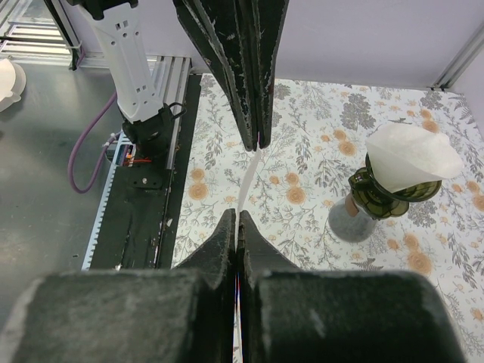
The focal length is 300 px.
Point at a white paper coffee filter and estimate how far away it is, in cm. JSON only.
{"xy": [409, 155], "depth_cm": 39.5}
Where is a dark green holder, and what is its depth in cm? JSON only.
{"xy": [382, 204], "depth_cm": 47.0}
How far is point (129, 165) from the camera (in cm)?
63.0
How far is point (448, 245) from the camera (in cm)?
57.9
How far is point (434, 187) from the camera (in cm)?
39.9
